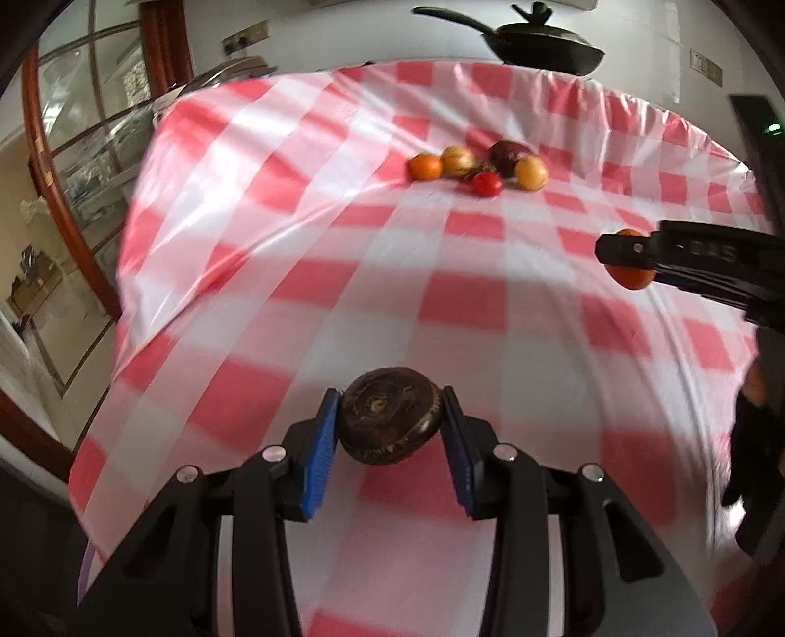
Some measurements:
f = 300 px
Splitting the picture with one vertical line so the yellow fruit seen at (533, 175) and the dark purple fruit seen at (391, 410) land on different sides, which side gets the dark purple fruit seen at (391, 410): right or left?
left
Cutting the print down the middle and keeping only the left piece, would you still have most of the yellow fruit seen at (533, 175)?
no
Were the two exactly the same model, which would appear bigger in this gripper's view, the dark purple fruit seen at (391, 410) or the red tomato seen at (486, 184)?
the dark purple fruit
In a y-up frame laid over the photo, is the y component of the offset vector from the dark purple fruit seen at (391, 410) toward the red tomato seen at (486, 184) positive or negative?
positive
Sweeping a ruler's edge bottom-to-top across the picture, which object does it meet first, the dark purple fruit seen at (391, 410) or the red tomato seen at (486, 184)?
the dark purple fruit
